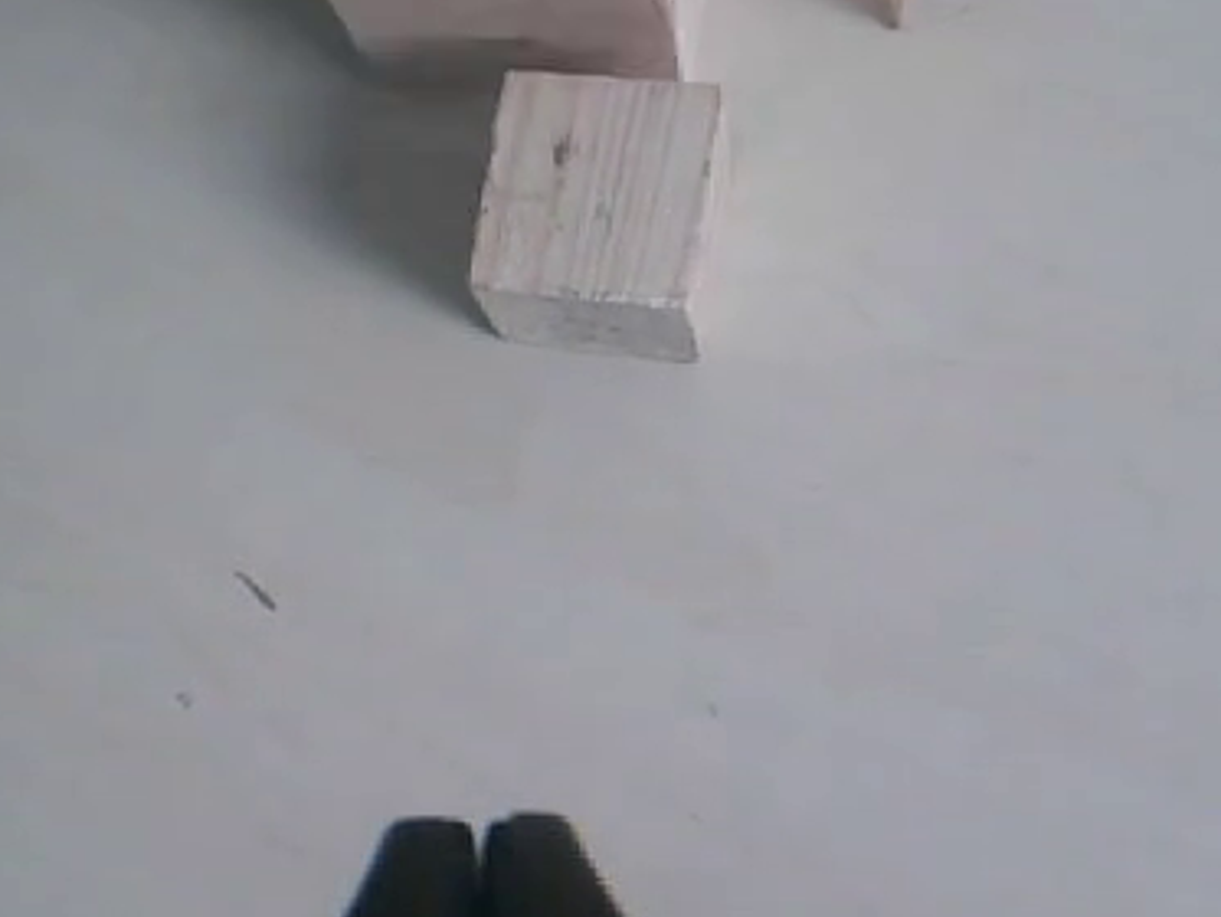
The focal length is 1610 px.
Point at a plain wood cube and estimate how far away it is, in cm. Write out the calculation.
Pixel: (600, 201)
Endpoints: (580, 349), (616, 80)
Size in the image = sqrt((616 - 580)^2 + (349 - 80)^2) = 271 px
Actual size ≈ 6.4 cm
Depth = focal length * actual size / size in the image = 1610 * 6.4 / 271 = 38.0 cm
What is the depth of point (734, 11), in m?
0.402
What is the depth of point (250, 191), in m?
0.423
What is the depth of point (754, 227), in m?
0.392
